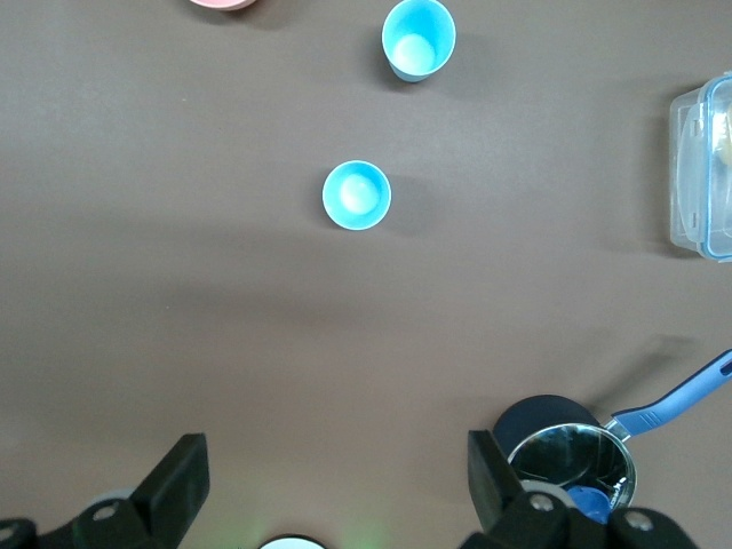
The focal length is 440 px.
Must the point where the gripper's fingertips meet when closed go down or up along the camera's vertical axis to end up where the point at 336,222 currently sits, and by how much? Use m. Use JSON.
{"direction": "up", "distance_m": 0.126}

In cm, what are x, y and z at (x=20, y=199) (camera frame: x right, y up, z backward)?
(-46.7, 10.3, -58.7)

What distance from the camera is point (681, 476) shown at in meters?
0.637

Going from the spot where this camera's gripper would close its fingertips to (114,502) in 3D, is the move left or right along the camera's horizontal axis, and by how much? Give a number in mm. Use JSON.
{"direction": "left", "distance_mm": 52}

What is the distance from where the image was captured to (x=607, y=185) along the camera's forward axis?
56.2cm

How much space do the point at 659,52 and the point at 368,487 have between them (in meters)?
0.696

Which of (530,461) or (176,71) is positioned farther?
(530,461)

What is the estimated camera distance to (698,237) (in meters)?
0.507

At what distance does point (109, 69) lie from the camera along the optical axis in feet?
1.808

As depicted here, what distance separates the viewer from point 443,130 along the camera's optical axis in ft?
1.822

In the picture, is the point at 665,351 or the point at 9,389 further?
the point at 9,389

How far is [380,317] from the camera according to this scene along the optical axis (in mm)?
606

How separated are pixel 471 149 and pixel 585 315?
27.1cm

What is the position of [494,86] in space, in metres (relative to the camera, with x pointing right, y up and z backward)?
(0.155, 0.234, -0.542)

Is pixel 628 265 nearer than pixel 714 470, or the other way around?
pixel 628 265

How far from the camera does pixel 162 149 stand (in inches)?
22.39

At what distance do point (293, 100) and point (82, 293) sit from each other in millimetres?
394

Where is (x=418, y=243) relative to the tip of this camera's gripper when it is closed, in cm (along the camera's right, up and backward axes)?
(7.6, 10.4, -42.1)

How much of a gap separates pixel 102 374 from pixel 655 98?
0.827 m

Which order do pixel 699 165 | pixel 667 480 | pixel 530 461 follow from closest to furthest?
1. pixel 699 165
2. pixel 530 461
3. pixel 667 480

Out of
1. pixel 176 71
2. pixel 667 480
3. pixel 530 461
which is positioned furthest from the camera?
pixel 667 480

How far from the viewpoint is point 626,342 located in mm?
603

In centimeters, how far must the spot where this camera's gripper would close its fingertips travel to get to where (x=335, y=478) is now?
55.3

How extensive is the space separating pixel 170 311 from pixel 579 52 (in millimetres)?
624

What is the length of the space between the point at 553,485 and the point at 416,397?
0.215 meters

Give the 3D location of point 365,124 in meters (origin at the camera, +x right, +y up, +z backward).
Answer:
(-0.004, 0.192, -0.557)

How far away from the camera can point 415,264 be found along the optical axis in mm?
590
